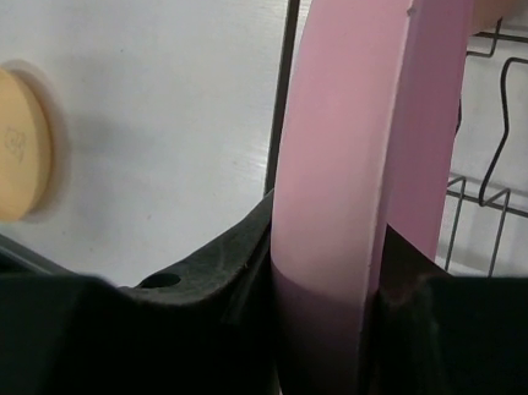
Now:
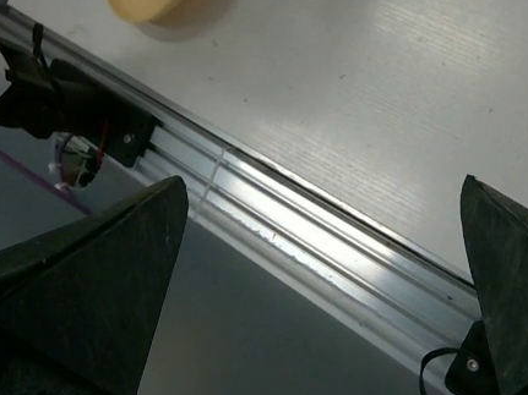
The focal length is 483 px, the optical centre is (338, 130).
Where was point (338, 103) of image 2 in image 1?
[153, 241]
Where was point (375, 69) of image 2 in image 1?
[169, 206]
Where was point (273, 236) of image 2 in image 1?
hidden
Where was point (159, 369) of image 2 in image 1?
out of view
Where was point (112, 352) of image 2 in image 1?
on the gripper
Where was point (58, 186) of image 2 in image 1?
out of view
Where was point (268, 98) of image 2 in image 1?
[106, 244]
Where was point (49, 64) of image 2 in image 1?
out of view
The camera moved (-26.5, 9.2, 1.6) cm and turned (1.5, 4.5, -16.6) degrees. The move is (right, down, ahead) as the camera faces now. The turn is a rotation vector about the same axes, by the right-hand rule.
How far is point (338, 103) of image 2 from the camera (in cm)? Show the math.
In image 1: (153, 241)
Lens distortion: small
Without the rotation = (153, 241) rotated by (-1.5, -4.5, 16.6) degrees = (80, 193)
Shift in x = 80 - 338 = -258 px
Pixels from centre = 80 - 338 = -258 px
Depth = (focal length * move right - pixels from centre * move ahead) / shift = (483 * (-26.5) - (-258) * 1.6) / (-258) = (-12799.5 - (-412.8)) / (-258) = -12386.7 / (-258) = 48.0 cm
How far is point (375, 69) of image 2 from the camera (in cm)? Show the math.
In image 1: (169, 206)
Lens distortion: small
Without the rotation = (169, 206) rotated by (-1.5, -4.5, 16.6) degrees = (108, 163)
Shift in x = 108 - 375 = -267 px
Pixels from centre = 108 - 338 = -230 px
Depth = (focal length * move right - pixels from centre * move ahead) / shift = (483 * (-26.5) - (-230) * 1.6) / (-267) = (-12799.5 - (-368)) / (-267) = -12431.5 / (-267) = 46.6 cm
